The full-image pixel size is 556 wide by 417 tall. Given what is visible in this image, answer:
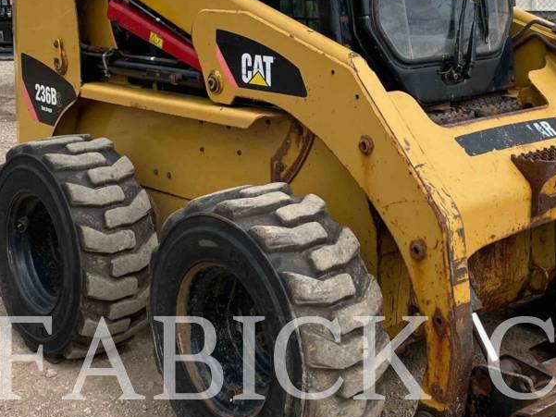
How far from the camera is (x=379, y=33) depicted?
12.1ft

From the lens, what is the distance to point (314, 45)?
3518mm

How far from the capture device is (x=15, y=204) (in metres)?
4.67

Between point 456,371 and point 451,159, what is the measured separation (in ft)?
2.20

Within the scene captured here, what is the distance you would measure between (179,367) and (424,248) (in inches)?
40.7

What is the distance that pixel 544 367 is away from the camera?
11.1ft

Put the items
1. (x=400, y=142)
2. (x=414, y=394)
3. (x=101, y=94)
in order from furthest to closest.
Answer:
(x=101, y=94), (x=414, y=394), (x=400, y=142)

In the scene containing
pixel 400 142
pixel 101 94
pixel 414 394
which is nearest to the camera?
pixel 400 142

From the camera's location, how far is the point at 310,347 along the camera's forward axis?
10.4 ft

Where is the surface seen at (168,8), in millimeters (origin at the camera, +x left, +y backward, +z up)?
(435, -4186, 795)

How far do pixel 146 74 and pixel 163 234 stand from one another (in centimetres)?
98

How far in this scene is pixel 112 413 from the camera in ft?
13.5

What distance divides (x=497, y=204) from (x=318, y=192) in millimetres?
672

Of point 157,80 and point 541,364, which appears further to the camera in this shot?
point 157,80

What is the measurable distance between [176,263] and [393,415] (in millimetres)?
1038

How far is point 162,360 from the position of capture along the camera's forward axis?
3.86m

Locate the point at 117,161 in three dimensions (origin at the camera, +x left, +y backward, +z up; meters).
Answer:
(0.65, -4.39, 0.20)

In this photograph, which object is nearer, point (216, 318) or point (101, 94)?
point (216, 318)

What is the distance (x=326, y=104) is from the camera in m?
3.50

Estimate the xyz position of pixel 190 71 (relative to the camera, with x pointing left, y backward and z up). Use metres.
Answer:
(0.35, -4.18, 0.54)

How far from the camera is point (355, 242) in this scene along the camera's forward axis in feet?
11.0

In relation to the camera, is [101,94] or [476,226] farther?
[101,94]

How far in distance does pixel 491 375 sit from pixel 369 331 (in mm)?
401
